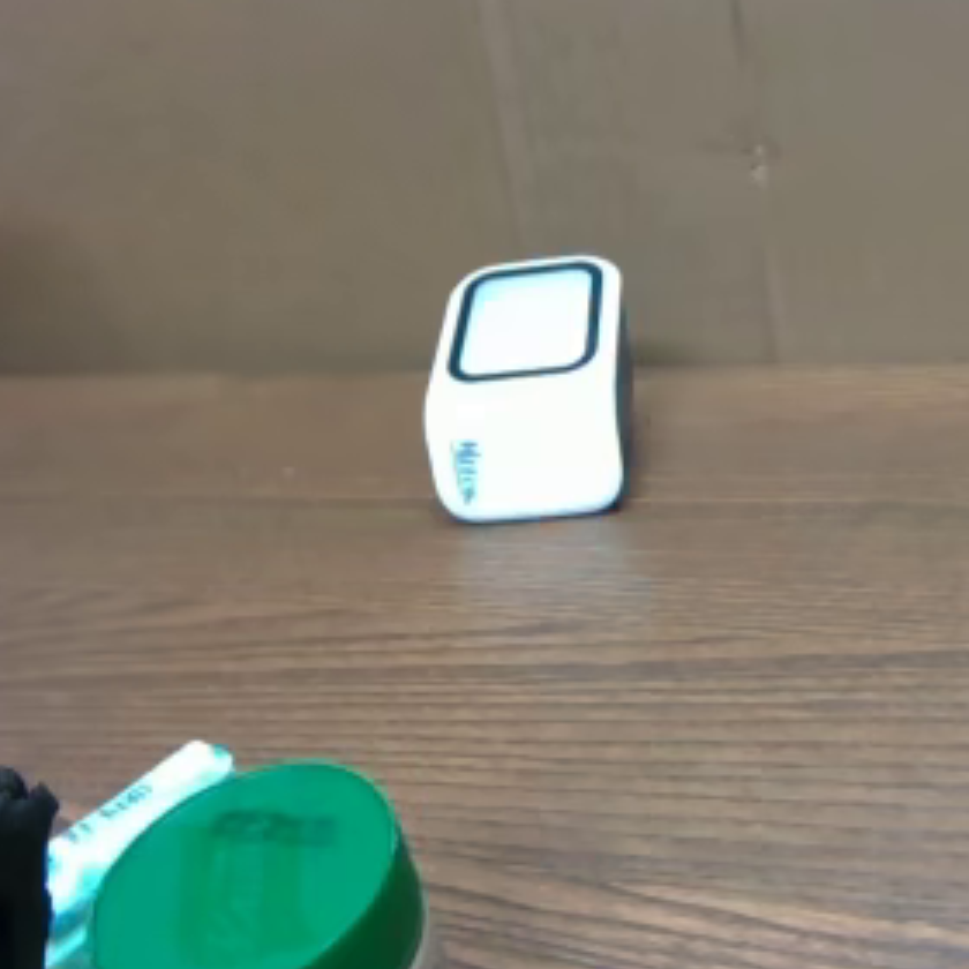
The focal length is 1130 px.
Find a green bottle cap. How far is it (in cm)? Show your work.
Location: (254, 922)
Edges: (95, 904), (420, 904)
Span in the image = 420 − 95 = 325 px
Real span ≈ 6.8 cm
Depth = focal length × real span ÷ span in the image = 1130 × 6.8 ÷ 325 = 23.6 cm
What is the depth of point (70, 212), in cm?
78.9
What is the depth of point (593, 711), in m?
0.40
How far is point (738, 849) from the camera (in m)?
0.33
